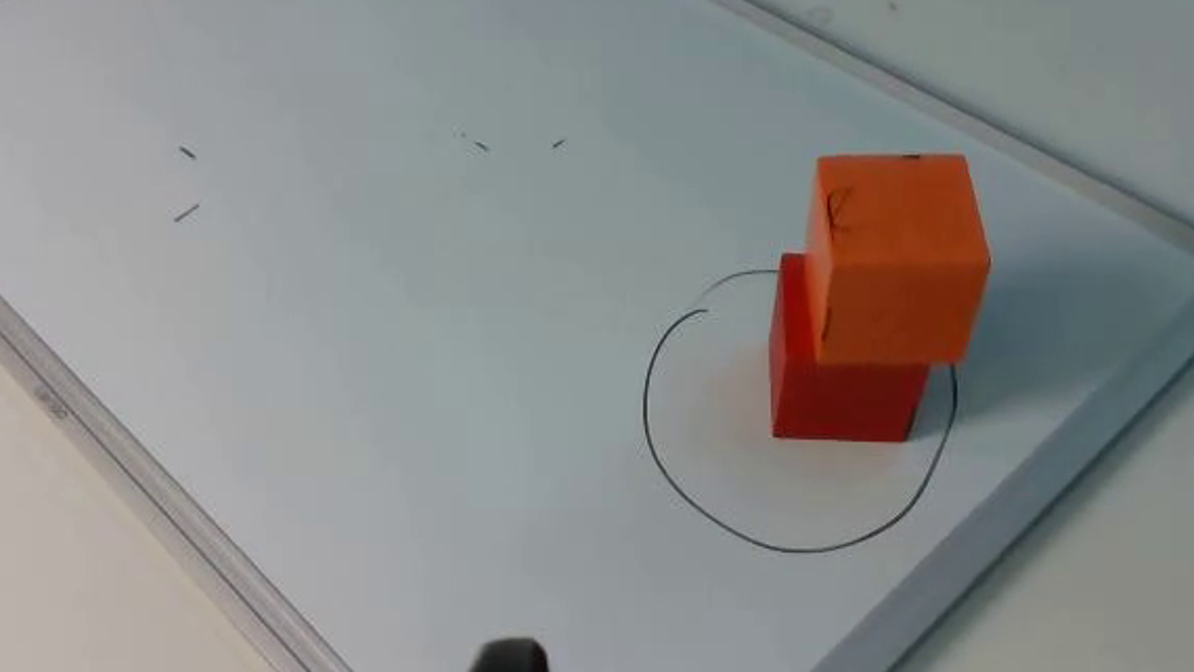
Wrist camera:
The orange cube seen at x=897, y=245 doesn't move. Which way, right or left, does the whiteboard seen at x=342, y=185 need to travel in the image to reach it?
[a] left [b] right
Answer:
b
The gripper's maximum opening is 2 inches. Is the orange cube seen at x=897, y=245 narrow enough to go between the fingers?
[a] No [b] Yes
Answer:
a
